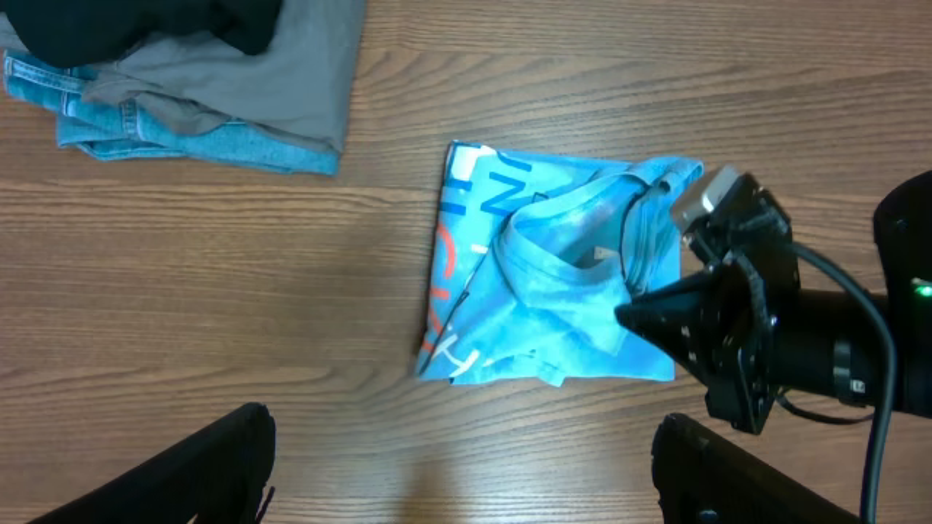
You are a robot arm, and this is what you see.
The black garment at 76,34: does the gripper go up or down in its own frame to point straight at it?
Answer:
Move the gripper up.
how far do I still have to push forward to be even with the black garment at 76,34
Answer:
Approximately 26.2 cm.
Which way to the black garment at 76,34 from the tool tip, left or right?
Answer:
Looks like left.
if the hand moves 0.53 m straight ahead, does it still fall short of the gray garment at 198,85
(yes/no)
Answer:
No
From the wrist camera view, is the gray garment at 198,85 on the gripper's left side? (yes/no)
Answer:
Yes
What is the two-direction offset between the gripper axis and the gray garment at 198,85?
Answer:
Shift 19.6 cm to the left and 3.9 cm up.
